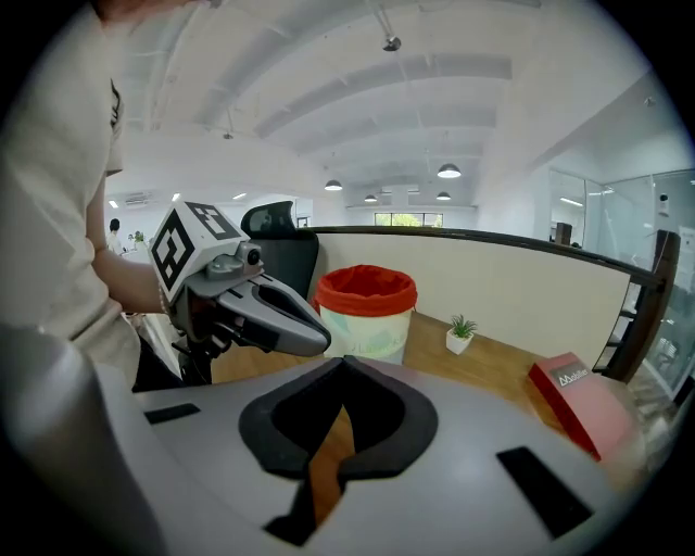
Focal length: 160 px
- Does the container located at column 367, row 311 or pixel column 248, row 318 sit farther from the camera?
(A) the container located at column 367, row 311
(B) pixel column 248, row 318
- A
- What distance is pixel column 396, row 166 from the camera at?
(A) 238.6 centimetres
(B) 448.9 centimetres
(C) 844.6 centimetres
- B
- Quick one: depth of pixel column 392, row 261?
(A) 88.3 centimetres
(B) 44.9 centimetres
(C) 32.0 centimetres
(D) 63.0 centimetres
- D
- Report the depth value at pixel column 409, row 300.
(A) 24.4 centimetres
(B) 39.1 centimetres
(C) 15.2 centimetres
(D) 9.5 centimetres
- A
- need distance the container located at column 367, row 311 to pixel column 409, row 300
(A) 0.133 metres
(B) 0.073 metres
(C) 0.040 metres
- B
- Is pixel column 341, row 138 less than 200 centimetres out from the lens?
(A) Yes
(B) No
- B
